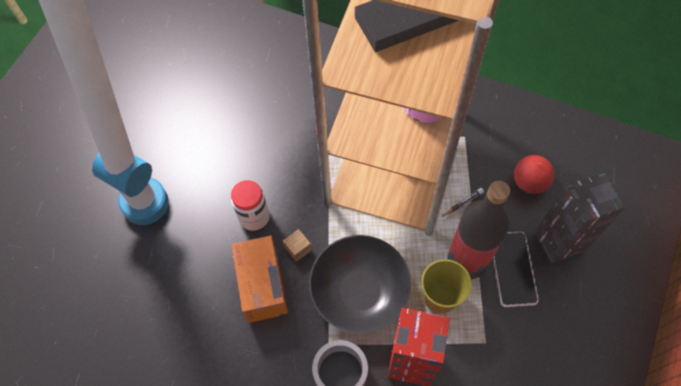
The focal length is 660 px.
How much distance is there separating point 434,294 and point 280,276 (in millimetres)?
283

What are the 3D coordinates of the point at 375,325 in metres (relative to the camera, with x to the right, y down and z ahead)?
(0.061, 0.231, 1.148)

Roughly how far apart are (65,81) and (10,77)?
0.122 m

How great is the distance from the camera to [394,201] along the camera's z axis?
127.4 cm

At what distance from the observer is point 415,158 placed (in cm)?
108.8

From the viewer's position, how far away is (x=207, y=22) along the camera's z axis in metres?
1.481

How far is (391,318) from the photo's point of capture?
1.143 meters

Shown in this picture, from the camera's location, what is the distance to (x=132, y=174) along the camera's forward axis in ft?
3.687

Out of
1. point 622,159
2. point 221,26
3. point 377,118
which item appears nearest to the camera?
point 377,118

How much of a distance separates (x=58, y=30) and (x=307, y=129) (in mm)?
587

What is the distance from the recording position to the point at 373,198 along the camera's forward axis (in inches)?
50.29

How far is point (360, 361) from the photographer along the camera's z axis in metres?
1.120

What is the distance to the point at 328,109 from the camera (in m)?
1.375

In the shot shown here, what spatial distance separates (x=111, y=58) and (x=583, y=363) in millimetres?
1139

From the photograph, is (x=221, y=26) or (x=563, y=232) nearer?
(x=563, y=232)

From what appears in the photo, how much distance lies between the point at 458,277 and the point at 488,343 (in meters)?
0.129

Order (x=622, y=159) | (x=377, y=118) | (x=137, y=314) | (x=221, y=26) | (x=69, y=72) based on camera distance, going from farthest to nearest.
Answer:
(x=221, y=26)
(x=622, y=159)
(x=137, y=314)
(x=377, y=118)
(x=69, y=72)

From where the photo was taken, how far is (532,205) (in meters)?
1.272

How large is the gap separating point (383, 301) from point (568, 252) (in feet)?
1.137

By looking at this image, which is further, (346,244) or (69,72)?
(346,244)

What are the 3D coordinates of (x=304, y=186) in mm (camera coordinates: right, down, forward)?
(-71, -12, 1299)

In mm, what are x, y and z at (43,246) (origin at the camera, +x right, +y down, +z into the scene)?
(-567, 102, 1256)
